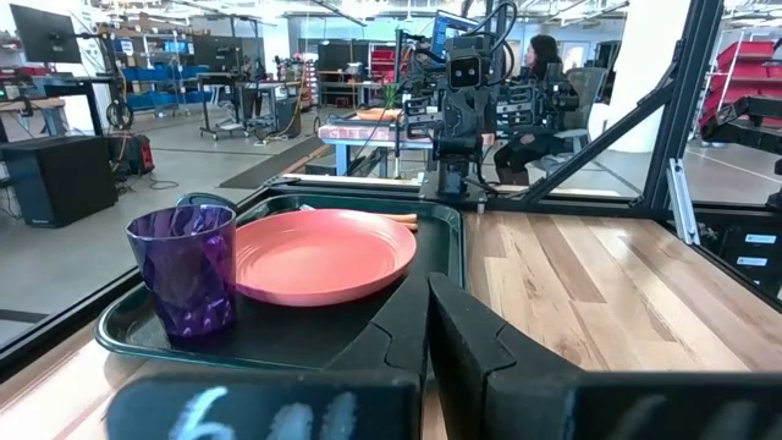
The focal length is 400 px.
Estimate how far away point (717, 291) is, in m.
0.477
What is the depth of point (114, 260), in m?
2.366
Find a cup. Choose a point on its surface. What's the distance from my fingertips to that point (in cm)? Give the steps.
Where the fingertips would meet: at (430, 293), depth ≈ 11.0 cm
Cup: at (183, 269), depth ≈ 35.0 cm
Ahead = object depth − fingertip depth = 35.0 − 11.0 = 24.0 cm
Right of the fingertips ≈ -19.7 cm
Down from the fingertips ≈ 2.1 cm
Distance = √(ahead² + right² + down²) = √(24.0² + (-19.7)² + 2.1²) = 31.1 cm
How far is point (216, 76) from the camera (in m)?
5.098
